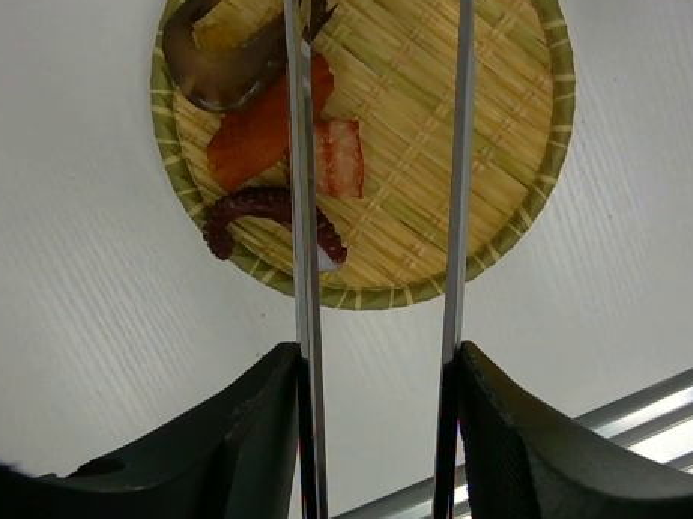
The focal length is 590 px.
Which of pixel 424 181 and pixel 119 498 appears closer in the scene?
pixel 119 498

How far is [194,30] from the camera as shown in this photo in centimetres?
23.9

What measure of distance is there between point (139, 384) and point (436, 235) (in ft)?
0.54

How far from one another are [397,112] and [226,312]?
0.12 meters

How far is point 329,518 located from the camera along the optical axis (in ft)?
1.03

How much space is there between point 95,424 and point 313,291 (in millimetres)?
136

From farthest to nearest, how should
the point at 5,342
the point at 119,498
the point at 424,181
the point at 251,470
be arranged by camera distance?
1. the point at 5,342
2. the point at 424,181
3. the point at 251,470
4. the point at 119,498

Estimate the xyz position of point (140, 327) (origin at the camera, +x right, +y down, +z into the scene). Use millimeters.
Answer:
(-100, 33, 290)

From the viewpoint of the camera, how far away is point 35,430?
0.30 m

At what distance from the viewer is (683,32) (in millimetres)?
266

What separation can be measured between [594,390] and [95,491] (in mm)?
304

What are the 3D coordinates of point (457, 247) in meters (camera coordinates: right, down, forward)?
(0.050, -0.005, 0.265)

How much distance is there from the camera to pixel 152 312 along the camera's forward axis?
0.944 feet

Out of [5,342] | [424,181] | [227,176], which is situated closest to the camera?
[227,176]

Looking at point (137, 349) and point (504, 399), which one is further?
point (137, 349)

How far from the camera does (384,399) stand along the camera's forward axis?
0.30 meters

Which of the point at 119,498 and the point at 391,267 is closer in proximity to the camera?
the point at 119,498

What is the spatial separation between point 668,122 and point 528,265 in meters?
0.09

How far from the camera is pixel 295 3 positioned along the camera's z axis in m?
0.24

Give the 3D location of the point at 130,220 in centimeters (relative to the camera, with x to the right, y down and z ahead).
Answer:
(-10.1, -1.8, 27.8)

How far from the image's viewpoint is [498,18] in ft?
0.81

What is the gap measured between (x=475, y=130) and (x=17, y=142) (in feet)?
0.67

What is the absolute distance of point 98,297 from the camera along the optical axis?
286 millimetres
